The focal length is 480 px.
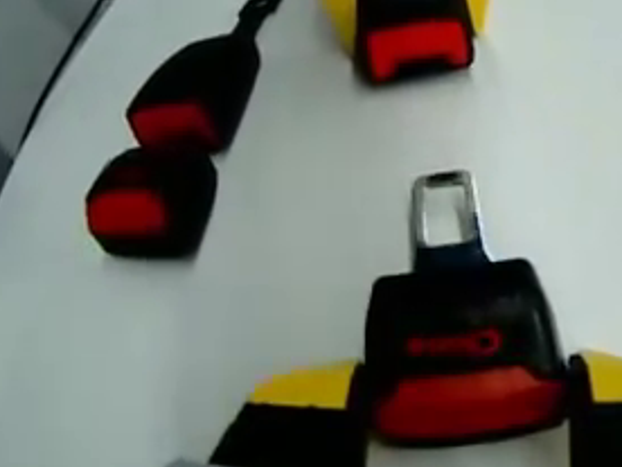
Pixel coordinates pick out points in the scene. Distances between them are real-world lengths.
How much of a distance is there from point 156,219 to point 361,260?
3.05 inches

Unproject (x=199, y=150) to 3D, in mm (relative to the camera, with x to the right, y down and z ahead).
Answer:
(-50, -34, 204)

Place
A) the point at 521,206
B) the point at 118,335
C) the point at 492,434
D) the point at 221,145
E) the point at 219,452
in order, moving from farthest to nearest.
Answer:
1. the point at 221,145
2. the point at 118,335
3. the point at 521,206
4. the point at 492,434
5. the point at 219,452

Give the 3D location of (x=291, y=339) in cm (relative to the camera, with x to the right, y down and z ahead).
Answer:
(-0.7, 3.5, 15.5)

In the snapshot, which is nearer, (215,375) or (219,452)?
(219,452)

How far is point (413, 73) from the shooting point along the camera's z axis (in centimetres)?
20.8

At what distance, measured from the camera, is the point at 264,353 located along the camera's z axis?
0.511ft

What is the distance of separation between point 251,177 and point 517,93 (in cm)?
12.1

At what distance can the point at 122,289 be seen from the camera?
19.2 centimetres

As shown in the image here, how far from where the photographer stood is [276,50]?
0.258 m

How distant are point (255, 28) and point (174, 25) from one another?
0.304 feet

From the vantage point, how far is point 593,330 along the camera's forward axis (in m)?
0.121

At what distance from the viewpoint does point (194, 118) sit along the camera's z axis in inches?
7.91

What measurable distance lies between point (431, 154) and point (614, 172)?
71 millimetres

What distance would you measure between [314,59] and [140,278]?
0.142 m

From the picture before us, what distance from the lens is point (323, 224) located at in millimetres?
177

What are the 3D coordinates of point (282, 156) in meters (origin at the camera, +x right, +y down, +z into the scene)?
(-0.013, -0.033, 0.205)

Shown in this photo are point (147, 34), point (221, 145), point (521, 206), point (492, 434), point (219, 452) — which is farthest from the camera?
point (147, 34)

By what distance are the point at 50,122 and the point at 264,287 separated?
0.793ft

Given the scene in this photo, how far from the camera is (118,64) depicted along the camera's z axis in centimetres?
32.1

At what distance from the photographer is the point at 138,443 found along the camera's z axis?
15.1cm

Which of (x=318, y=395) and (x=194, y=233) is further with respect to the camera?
(x=194, y=233)

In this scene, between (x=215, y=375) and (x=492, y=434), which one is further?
(x=215, y=375)
